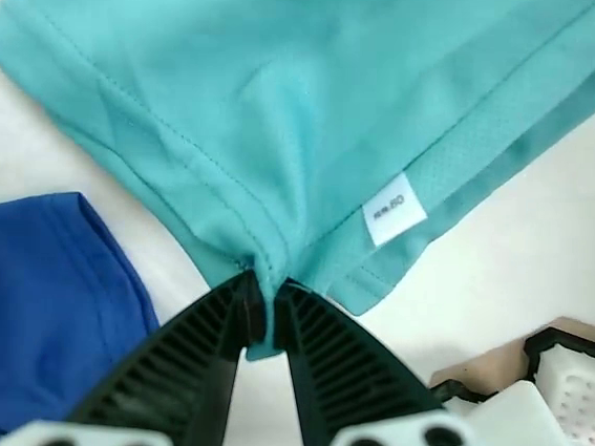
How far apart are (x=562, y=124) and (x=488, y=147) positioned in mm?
30

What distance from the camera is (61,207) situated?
173 millimetres

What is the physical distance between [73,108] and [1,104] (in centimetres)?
2.8

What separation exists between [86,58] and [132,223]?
0.064 meters

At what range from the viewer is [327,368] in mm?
95

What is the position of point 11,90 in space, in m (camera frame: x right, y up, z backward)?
(-0.098, 0.045, -0.161)

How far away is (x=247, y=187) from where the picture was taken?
0.166 metres

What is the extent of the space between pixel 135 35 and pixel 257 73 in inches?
1.58

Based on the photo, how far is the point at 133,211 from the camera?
7.29 inches

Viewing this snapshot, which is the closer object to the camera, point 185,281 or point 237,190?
point 237,190

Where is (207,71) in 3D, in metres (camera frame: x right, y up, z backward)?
(-0.031, 0.051, -0.160)

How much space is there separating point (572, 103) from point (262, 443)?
213 millimetres

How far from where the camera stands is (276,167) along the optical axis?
6.46 inches

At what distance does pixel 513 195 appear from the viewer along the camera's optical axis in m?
0.194

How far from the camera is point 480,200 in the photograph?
0.604 feet

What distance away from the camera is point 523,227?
0.201 m

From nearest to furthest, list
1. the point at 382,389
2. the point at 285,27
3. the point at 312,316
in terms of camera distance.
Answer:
1. the point at 382,389
2. the point at 312,316
3. the point at 285,27

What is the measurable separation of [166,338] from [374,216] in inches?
3.65

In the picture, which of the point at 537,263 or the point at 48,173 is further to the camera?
the point at 537,263

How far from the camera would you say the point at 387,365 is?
0.094 meters

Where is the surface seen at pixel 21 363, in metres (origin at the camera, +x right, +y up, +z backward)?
(-0.110, -0.056, -0.189)

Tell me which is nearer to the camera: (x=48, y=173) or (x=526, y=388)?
(x=48, y=173)

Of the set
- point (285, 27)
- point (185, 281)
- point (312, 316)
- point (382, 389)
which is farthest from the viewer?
point (185, 281)
